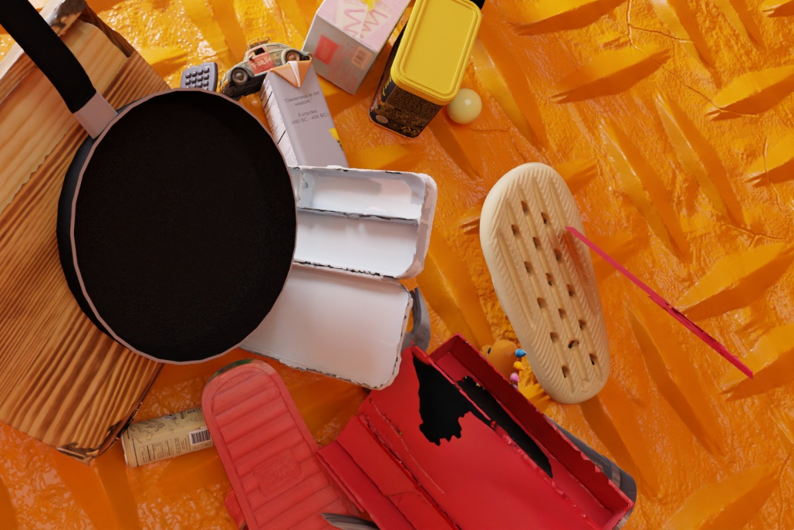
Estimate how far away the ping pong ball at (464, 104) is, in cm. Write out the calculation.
Opposite edges: (476, 92), (453, 121)
Actual span across the view ≈ 4.3 cm
Apparent span = √((476 − 453)² + (121 − 92)²) = 37 px
Focal length ≈ 710 px
Depth = focal length × actual span ÷ apparent span = 710 × 4.3 ÷ 37 = 82.5 cm
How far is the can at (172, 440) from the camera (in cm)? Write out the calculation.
Opposite edges: (123, 448), (207, 426)
Actual span across the view ≈ 7.9 cm
Apparent span = √((207 − 123)² + (448 − 426)²) = 87 px
Depth = focal length × actual span ÷ apparent span = 710 × 7.9 ÷ 87 = 64.5 cm
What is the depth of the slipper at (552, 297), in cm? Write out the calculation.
Opposite edges: (511, 169), (585, 400)
Actual span across the view ≈ 25.9 cm
Apparent span = √((585 − 511)² + (400 − 169)²) = 243 px
Depth = focal length × actual span ÷ apparent span = 710 × 25.9 ÷ 243 = 75.7 cm
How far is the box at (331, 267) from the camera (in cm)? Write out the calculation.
Opposite edges: (339, 167), (339, 380)
Actual span across the view ≈ 19.2 cm
Apparent span = 380 − 167 = 213 px
Depth = focal length × actual span ÷ apparent span = 710 × 19.2 ÷ 213 = 64.0 cm
